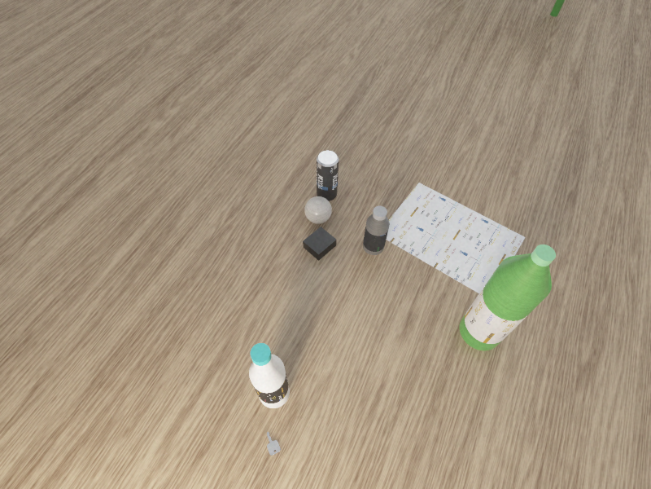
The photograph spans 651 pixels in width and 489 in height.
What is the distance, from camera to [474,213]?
107.0 cm

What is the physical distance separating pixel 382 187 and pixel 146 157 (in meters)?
0.655

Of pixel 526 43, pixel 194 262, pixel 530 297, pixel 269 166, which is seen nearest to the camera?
pixel 530 297

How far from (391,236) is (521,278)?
1.299ft

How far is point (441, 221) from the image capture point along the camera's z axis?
41.54 inches

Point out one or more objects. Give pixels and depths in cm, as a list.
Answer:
- can [327,174]: 99.8 cm
- block [319,243]: 98.2 cm
- bottle [508,298]: 69.6 cm

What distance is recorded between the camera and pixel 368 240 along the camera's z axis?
0.961m

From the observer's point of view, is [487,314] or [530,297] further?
[487,314]

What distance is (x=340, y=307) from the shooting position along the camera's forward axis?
3.025 feet

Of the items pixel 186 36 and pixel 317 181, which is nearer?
pixel 317 181

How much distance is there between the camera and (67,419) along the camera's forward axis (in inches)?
31.09

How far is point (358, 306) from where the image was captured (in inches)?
36.36

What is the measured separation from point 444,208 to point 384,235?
23.6 centimetres

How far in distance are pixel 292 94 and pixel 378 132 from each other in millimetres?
312

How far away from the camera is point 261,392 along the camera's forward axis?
711 mm

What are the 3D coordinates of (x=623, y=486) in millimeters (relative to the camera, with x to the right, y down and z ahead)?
(525, 425, 740)

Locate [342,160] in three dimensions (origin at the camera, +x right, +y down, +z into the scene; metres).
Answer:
(0.046, -0.234, 1.168)

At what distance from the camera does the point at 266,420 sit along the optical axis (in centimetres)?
79.3
